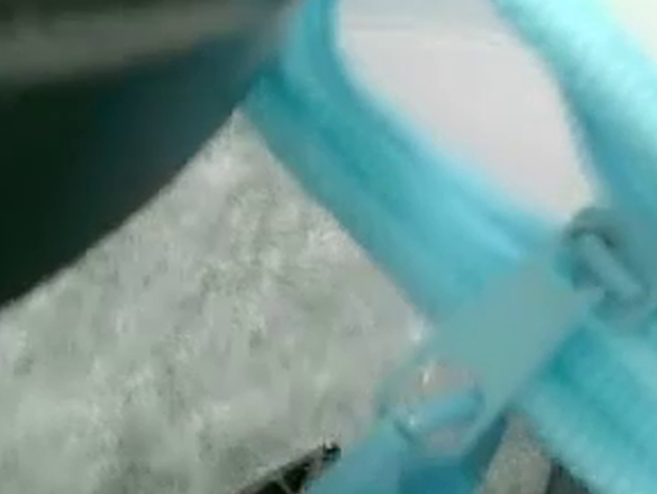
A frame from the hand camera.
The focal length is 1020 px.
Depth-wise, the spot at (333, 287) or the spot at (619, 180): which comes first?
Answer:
The spot at (619, 180).
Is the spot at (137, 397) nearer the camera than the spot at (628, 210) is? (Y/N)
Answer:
N.
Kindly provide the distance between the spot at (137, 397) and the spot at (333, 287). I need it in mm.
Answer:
44 mm.
